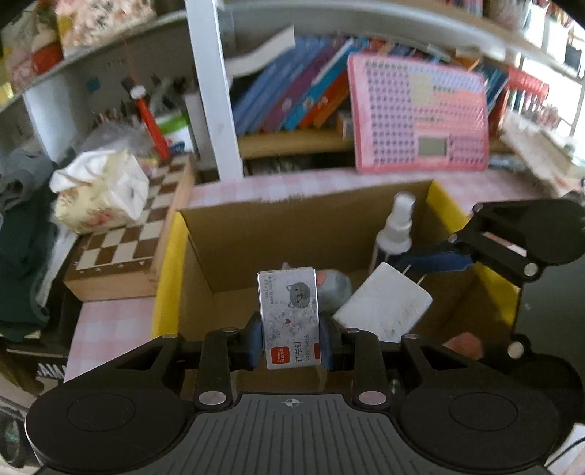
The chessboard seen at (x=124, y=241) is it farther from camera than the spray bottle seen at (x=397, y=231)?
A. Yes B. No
A. Yes
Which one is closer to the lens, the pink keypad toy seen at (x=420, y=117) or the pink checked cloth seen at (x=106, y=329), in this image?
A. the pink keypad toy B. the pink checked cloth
B. the pink checked cloth
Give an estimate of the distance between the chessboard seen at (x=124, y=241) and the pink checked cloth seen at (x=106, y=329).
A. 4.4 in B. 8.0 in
A. 4.4 in
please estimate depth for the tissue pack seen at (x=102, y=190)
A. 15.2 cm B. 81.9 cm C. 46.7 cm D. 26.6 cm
D. 26.6 cm
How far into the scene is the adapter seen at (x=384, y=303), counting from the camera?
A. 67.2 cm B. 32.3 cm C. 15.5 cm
C. 15.5 cm
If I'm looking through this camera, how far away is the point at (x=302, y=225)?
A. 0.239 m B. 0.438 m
A. 0.239 m
